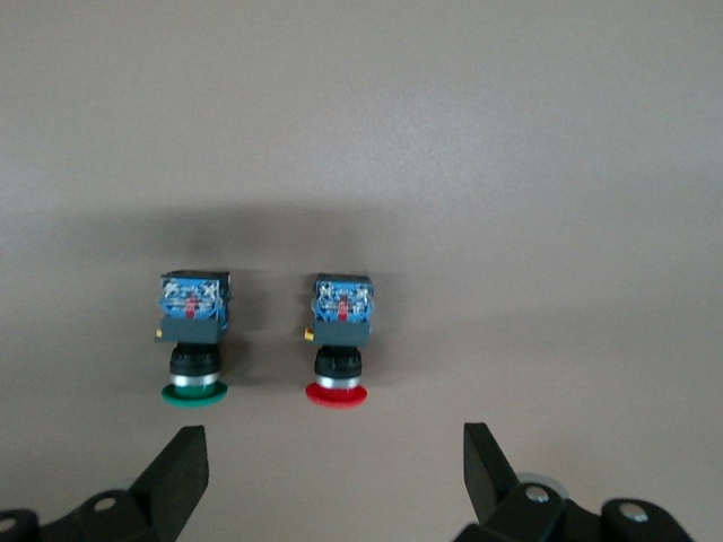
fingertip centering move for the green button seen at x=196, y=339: left: 8.6 cm / up: 1.1 cm
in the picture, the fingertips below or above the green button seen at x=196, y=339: below
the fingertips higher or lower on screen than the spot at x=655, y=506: higher
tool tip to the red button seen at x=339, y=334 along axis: 9.4 cm
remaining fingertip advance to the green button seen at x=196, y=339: 9.1 cm
